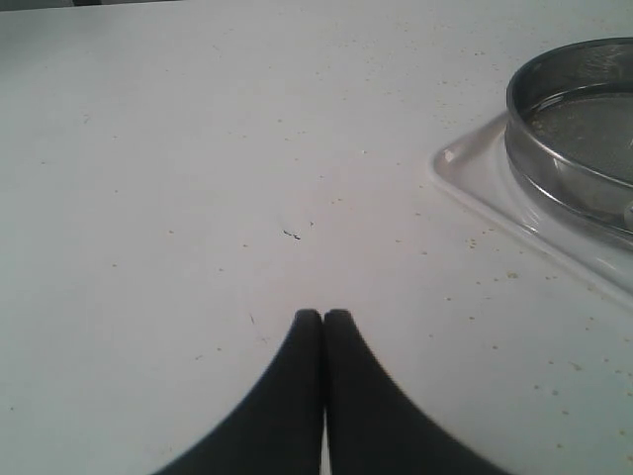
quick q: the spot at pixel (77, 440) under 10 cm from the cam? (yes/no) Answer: No.
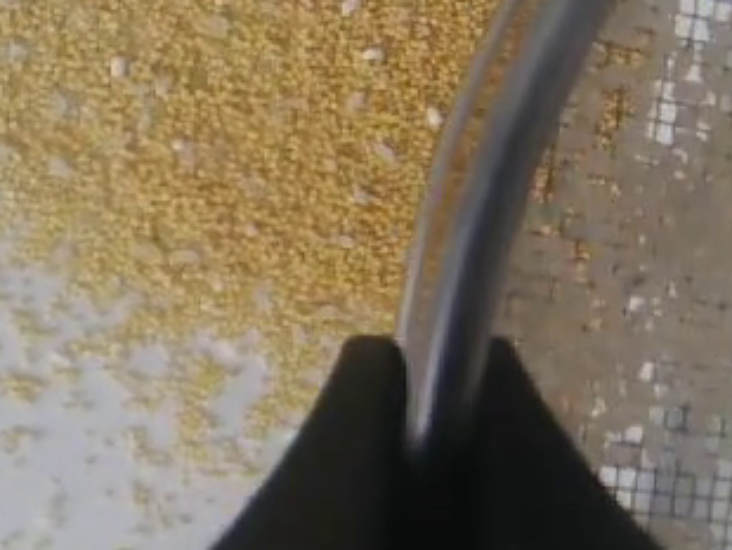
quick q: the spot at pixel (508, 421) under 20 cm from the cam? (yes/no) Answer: Yes.
